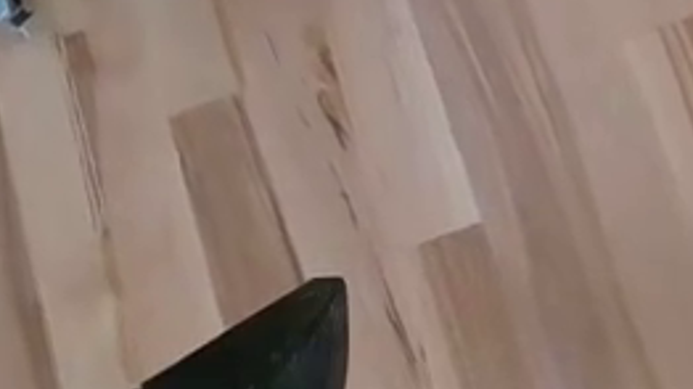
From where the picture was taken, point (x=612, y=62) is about 378 mm away.
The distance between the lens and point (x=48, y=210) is 457 mm.
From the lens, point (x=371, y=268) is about 402 mm away.
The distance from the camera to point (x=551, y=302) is 374 mm.
